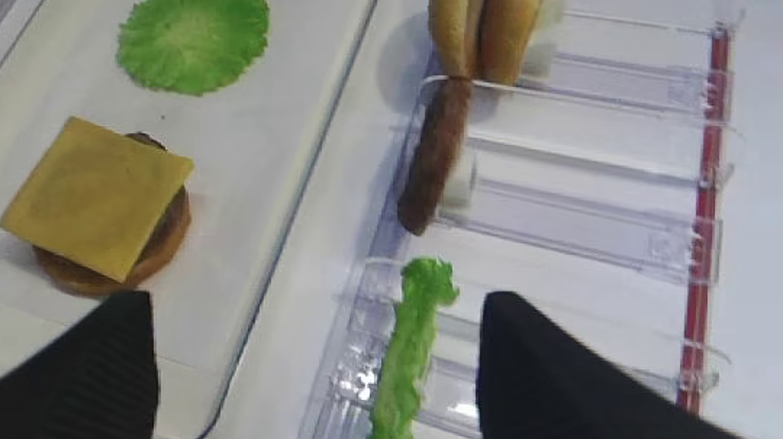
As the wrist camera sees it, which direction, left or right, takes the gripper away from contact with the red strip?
left

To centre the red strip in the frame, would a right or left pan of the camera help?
right

